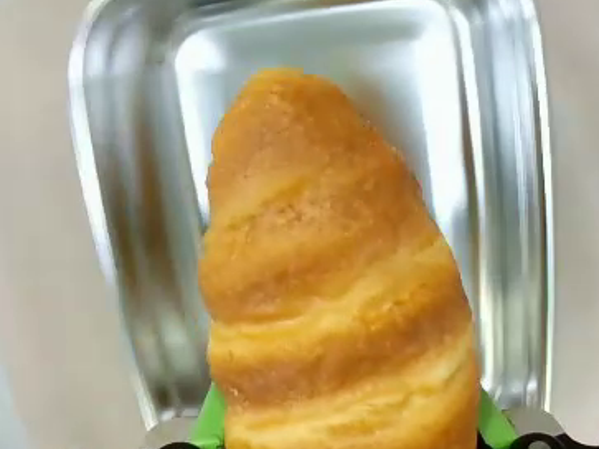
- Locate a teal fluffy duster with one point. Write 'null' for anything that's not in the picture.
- null
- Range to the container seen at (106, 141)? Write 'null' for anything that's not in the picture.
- 17.0 cm
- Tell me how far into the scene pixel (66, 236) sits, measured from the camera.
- 23.4 cm
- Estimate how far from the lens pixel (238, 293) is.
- 10.0 cm
